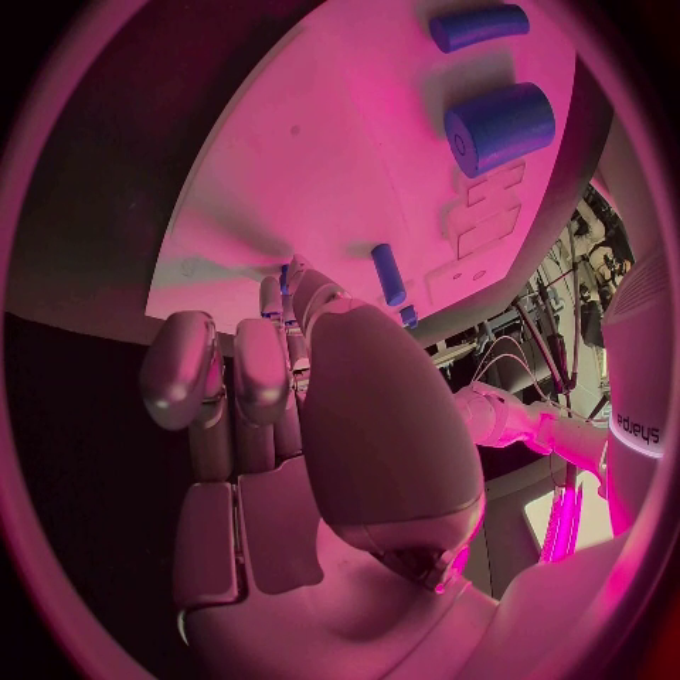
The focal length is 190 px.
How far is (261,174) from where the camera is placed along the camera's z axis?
83 mm

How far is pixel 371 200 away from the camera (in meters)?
0.113

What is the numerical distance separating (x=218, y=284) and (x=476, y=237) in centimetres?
23.7

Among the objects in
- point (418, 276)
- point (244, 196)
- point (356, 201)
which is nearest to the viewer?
point (244, 196)

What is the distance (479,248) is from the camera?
172 millimetres

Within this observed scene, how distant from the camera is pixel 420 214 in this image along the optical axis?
13.1 cm

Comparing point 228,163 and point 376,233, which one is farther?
point 376,233

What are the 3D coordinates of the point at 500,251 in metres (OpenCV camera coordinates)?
(0.226, -0.096, 0.191)

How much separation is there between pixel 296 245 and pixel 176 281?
0.360ft

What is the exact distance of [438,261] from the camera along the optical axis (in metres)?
0.190

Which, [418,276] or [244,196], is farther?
[418,276]

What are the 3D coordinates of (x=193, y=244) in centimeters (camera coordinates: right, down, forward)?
(-9.5, -5.1, 10.1)

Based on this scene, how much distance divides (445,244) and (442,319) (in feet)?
0.945

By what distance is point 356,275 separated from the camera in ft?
0.608

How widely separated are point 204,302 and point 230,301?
27mm

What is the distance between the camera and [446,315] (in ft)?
1.284

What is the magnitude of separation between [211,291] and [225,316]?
0.047m

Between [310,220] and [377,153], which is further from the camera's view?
[310,220]

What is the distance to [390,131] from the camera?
75 millimetres

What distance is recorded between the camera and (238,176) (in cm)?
7.9

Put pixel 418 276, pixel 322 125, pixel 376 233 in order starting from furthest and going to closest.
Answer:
pixel 418 276 → pixel 376 233 → pixel 322 125

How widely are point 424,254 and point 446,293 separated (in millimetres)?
127

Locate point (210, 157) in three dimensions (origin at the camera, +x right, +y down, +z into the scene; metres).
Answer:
(-0.060, -0.070, 0.064)
